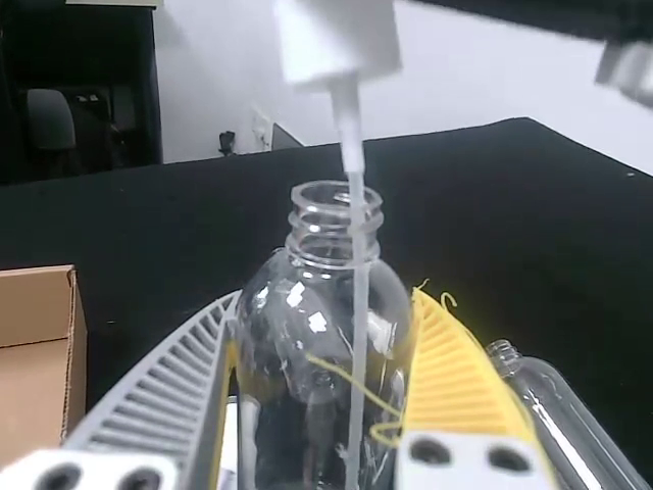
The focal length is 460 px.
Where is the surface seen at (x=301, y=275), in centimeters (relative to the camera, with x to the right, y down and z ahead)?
(-0.3, 0.8, 10.6)

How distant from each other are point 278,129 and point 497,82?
772 mm

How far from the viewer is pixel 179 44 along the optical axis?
1462 mm

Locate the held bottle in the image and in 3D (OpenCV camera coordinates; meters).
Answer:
[327,338], at (0.003, 0.022, 0.101)

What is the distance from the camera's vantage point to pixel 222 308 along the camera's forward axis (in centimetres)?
11.9

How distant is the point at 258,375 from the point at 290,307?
0.017 metres

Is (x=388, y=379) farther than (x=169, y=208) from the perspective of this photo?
No

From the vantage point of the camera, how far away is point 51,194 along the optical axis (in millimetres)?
453

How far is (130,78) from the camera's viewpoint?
4.542 ft

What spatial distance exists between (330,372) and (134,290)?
282 millimetres

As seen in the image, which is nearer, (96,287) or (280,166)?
(96,287)

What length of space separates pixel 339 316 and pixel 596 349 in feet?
1.048

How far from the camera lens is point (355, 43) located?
3.49 inches

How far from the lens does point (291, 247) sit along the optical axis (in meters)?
0.109

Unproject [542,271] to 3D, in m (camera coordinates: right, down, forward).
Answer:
(0.207, 0.029, 0.426)

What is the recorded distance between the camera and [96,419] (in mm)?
86

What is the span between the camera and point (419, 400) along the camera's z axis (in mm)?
91

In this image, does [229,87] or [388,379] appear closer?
[388,379]
